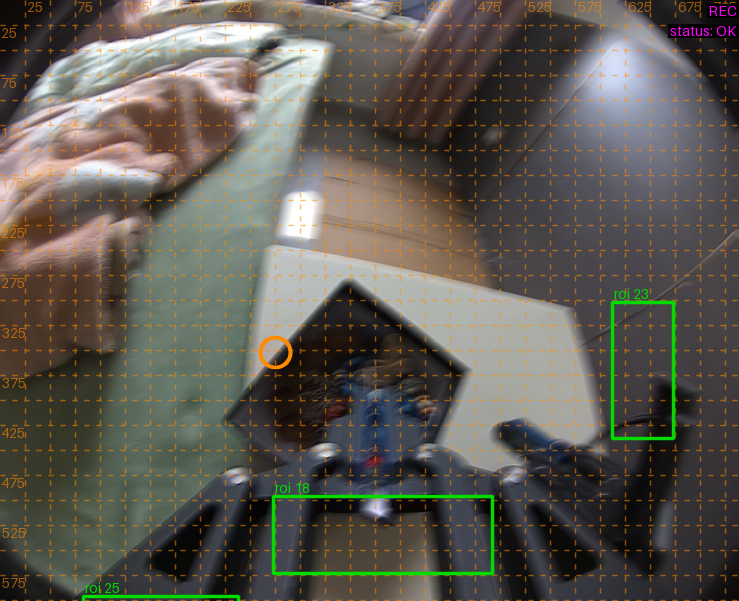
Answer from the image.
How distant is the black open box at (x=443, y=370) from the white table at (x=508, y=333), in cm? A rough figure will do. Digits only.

16

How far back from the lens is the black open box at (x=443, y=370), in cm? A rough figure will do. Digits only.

19

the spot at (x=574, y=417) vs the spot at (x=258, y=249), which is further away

spot at (x=574, y=417)

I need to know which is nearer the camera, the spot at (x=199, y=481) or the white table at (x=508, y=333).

spot at (x=199, y=481)

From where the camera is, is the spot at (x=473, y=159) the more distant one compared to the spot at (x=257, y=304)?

yes

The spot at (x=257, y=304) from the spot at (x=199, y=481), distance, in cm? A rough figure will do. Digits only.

14

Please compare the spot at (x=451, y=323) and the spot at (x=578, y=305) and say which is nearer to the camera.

spot at (x=451, y=323)

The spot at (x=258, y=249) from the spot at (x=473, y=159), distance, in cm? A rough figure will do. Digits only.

136

